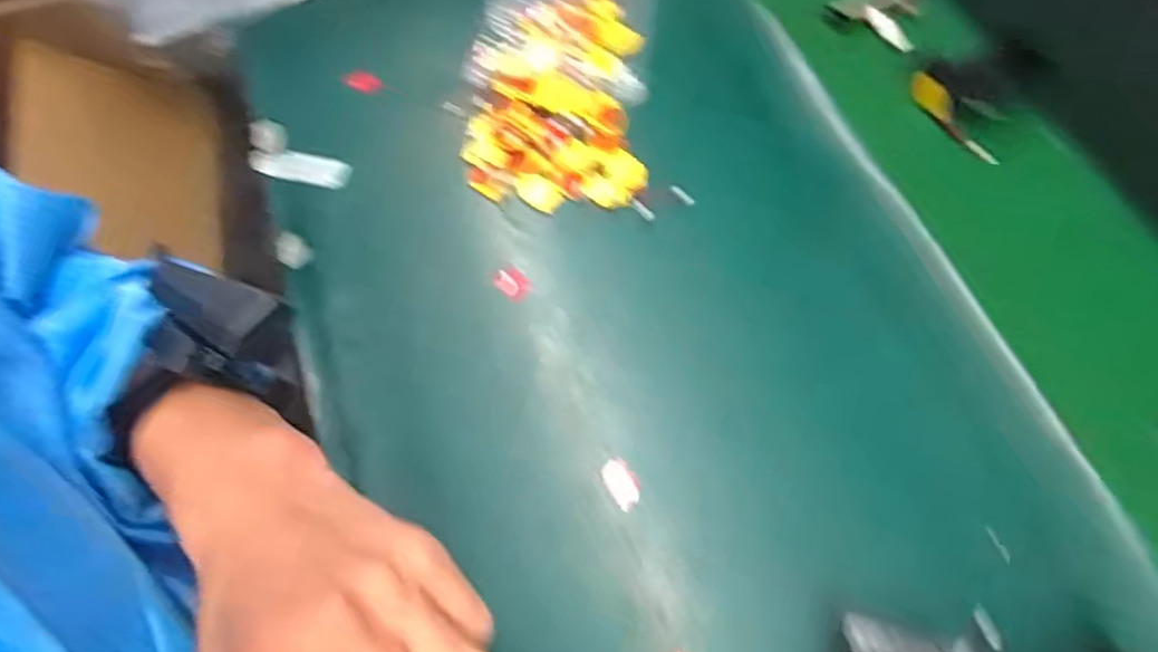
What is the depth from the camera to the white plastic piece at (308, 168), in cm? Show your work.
Edges: (253, 159), (350, 177)
Actual size across the view: about 6.6 cm
Apparent size = sqrt((350 - 253)^2 + (177 - 159)^2) = 99 px
Focal length: about 730 px
Distance from the camera = focal length * actual size / apparent size = 730 * 6.6 / 99 = 48.7 cm
